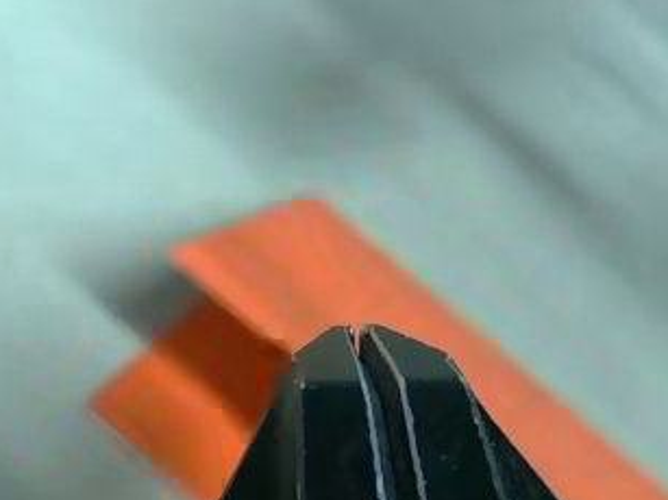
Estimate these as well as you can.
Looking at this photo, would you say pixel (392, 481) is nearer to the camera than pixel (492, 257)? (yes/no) yes
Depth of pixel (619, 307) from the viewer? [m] about 0.20 m
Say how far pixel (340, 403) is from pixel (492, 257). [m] about 0.13 m
